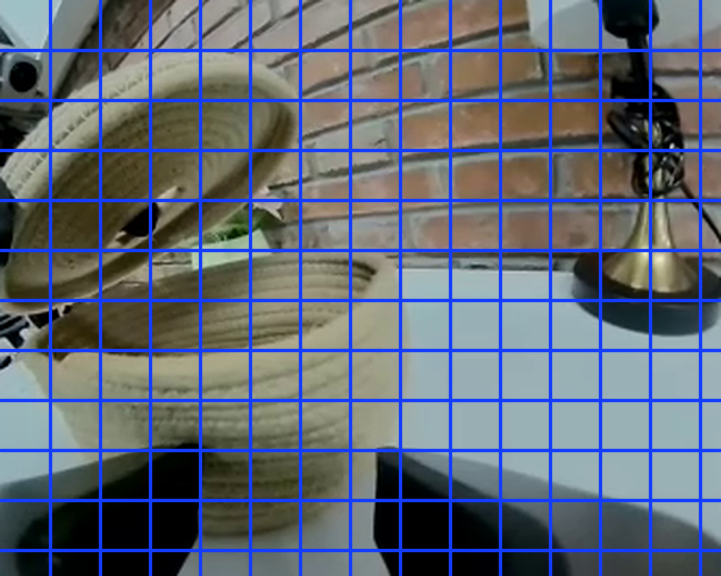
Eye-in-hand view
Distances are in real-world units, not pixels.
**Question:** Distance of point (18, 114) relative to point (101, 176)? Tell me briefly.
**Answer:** Just about 3.7 in.

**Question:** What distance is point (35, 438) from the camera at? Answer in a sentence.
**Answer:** Point (35, 438) sits about 6.8 in away.

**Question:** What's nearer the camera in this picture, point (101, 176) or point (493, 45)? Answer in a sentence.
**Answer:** Point (101, 176) is nearer the lens.

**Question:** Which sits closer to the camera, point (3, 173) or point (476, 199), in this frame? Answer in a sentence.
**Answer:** Point (3, 173) is nearer the lens.

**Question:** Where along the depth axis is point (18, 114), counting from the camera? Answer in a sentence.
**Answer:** The camera is 4.2 in from point (18, 114).

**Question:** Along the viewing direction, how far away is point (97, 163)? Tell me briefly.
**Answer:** Approximately 3.9 in.

